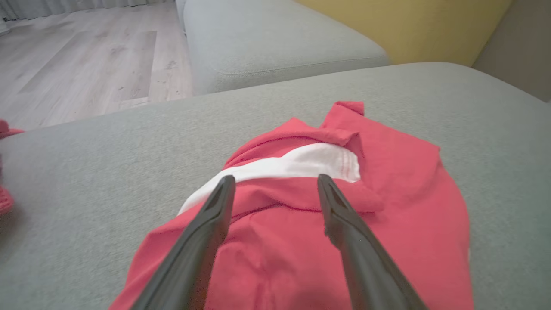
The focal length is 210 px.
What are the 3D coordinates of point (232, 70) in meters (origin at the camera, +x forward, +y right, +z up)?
(0.506, -0.104, 0.228)

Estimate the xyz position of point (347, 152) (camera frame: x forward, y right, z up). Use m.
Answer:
(0.192, 0.065, 0.012)

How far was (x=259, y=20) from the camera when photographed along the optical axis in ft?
2.291

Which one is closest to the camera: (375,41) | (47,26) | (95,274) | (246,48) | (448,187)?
(95,274)

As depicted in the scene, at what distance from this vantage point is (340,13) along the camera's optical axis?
0.845 m

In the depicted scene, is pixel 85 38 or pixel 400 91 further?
pixel 85 38

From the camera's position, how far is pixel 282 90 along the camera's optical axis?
13.71 inches

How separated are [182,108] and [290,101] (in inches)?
6.43

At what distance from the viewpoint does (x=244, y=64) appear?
51.4cm

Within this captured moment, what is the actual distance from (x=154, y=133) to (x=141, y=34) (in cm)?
208.2

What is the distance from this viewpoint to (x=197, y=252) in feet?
0.216

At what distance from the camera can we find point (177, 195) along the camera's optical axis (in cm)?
20.1

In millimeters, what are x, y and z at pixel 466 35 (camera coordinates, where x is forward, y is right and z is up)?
(586, 561, 383)

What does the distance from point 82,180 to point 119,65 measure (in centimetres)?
150.9

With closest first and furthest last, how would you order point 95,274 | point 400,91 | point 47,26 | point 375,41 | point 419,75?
point 95,274 < point 400,91 < point 419,75 < point 375,41 < point 47,26

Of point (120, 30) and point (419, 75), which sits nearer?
point (419, 75)

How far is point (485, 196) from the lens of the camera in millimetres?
209

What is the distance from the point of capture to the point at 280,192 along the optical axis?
6.27 inches

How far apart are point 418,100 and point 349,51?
0.336m

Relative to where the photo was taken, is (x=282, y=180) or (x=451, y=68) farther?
(x=451, y=68)

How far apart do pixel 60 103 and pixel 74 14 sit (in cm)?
233.1

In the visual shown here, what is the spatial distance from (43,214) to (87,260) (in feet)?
0.260

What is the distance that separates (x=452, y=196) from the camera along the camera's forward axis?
184 millimetres
